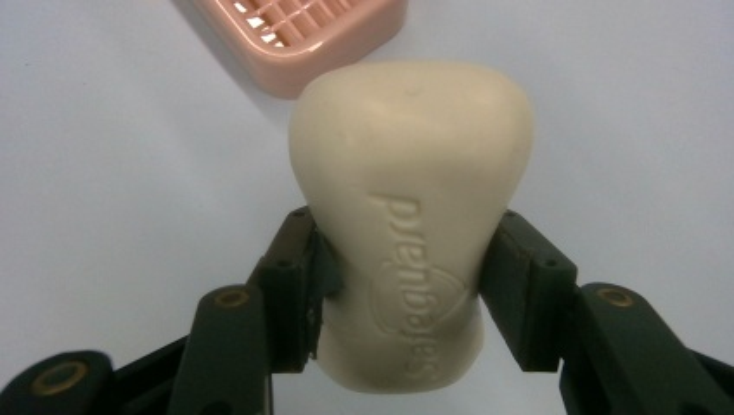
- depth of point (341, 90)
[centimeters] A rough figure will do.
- 8 cm
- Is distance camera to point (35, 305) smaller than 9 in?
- yes
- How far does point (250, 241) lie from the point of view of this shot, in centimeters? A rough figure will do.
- 17 cm
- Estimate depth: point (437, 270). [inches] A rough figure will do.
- 3 in
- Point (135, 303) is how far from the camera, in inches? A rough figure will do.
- 7 in
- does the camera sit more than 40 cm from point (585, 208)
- no
